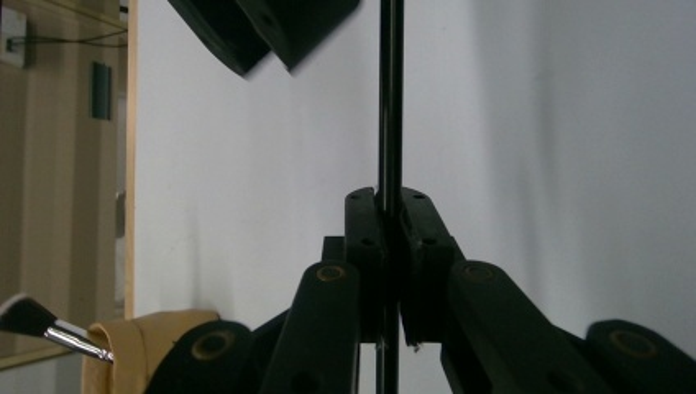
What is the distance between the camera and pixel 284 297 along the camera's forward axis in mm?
238

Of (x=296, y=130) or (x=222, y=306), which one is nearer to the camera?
(x=296, y=130)

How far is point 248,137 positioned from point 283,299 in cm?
12.3

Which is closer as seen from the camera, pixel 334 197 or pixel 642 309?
pixel 642 309

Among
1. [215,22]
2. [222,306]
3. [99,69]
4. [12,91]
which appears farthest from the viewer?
[99,69]

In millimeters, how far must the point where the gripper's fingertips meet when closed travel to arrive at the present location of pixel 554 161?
76

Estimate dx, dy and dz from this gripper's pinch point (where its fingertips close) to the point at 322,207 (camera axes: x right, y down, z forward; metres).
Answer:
(-0.026, -0.001, 0.104)

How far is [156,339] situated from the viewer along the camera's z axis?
9.63 inches

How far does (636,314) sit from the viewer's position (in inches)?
4.69

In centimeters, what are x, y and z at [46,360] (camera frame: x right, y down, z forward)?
(-94.5, 51.2, 110.7)

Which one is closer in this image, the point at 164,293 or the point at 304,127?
the point at 304,127

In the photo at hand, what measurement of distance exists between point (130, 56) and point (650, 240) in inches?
24.02

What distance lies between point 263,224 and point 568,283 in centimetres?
19.0

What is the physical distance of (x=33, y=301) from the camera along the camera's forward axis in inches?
9.57

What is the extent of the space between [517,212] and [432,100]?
6.6 centimetres

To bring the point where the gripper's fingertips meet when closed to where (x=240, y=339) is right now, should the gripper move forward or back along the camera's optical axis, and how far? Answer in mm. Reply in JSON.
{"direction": "back", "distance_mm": 57}

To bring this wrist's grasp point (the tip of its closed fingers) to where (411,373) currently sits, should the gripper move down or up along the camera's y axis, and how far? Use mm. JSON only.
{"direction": "down", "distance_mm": 79}

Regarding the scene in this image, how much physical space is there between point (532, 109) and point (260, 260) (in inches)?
7.72

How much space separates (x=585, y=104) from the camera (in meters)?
0.13

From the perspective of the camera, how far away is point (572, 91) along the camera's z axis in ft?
0.44

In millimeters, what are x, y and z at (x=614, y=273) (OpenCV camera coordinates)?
(93, 27, 123)

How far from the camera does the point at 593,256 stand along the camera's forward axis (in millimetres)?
128

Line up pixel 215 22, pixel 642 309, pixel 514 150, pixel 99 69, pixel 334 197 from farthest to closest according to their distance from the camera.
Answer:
pixel 99 69 → pixel 334 197 → pixel 514 150 → pixel 642 309 → pixel 215 22

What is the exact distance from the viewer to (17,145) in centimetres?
113.5

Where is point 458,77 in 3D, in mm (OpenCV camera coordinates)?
(51, -55, 163)

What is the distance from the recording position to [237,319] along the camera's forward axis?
27.3 centimetres

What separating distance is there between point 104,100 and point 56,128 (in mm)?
200
